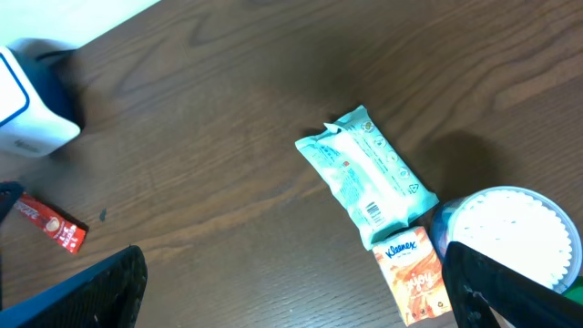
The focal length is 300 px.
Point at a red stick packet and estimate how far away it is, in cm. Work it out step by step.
Pixel: (61, 230)
Opposite edges: (43, 231), (56, 212)
Span in the image = √((56 − 43)² + (231 − 212)²) = 23 px
Actual span ≈ 3.0 cm
Distance from the camera = focal length × actual span / span in the image = 300 × 3.0 / 23 = 39.1 cm
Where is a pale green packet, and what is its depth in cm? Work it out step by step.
Pixel: (385, 199)
Opposite edges: (333, 123), (404, 227)
Span in the image = √((404 − 333)² + (227 − 123)²) = 126 px
Actual span ≈ 12.7 cm
Distance from the camera = focal length × actual span / span in the image = 300 × 12.7 / 126 = 30.2 cm
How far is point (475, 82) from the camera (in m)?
0.31
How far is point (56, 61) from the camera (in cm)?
46.0
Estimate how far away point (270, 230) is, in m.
0.33
